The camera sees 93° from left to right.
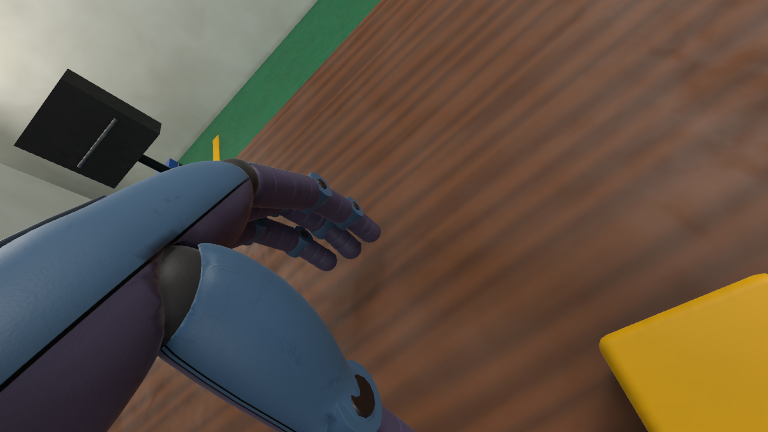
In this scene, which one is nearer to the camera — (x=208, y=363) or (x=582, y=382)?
(x=208, y=363)

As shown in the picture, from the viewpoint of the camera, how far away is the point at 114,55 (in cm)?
294.0

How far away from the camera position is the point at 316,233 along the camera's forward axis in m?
0.219

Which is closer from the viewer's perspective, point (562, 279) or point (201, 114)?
point (562, 279)

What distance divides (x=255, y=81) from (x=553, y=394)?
11.728 ft

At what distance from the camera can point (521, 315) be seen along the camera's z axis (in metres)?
0.172

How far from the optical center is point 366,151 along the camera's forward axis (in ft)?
1.000

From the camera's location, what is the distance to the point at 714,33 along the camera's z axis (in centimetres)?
17.4

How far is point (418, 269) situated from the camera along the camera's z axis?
22.0 centimetres

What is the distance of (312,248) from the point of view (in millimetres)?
220

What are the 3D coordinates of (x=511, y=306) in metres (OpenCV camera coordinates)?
(0.062, 0.044, 0.177)

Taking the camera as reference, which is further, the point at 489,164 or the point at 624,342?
the point at 489,164

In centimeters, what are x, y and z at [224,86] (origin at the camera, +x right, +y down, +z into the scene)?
(-147.5, -119.7, 337.0)

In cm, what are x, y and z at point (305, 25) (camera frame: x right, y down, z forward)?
(-66.5, -161.5, 309.0)

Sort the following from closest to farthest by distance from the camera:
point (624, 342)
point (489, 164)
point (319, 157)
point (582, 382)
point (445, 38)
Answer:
point (624, 342), point (582, 382), point (489, 164), point (445, 38), point (319, 157)

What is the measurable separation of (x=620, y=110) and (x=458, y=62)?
0.131 metres

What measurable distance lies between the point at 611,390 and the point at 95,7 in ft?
12.383

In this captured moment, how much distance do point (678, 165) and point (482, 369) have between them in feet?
0.413

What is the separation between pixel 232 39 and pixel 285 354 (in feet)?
12.041

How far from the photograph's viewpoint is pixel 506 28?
26.5 centimetres

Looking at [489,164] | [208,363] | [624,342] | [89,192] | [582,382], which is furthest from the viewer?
[89,192]

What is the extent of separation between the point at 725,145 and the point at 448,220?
0.129m

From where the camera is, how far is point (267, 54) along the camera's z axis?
3320mm
